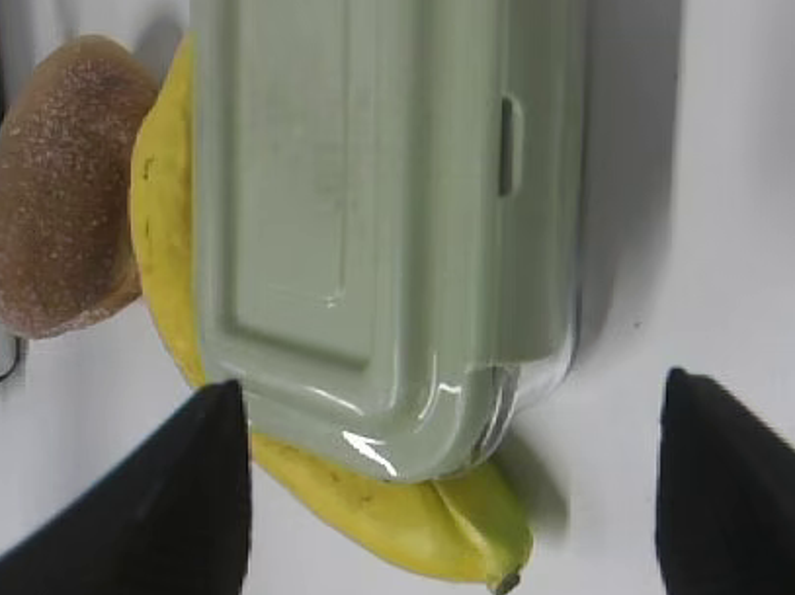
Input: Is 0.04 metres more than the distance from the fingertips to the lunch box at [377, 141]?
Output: nope
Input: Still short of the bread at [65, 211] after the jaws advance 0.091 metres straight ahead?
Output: yep
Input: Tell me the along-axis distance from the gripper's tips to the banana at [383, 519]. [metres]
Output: 0.089 metres in the pointing direction.
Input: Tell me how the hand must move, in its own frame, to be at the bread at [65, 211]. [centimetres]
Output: The TCP reaches the bread at [65, 211] after a tool-frame translation of 12.3 centimetres left, 4.9 centimetres down and 19.7 centimetres forward.
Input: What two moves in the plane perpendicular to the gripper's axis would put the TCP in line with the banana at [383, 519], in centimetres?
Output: It's 1.5 centimetres left and 8.8 centimetres down in the gripper's frame.
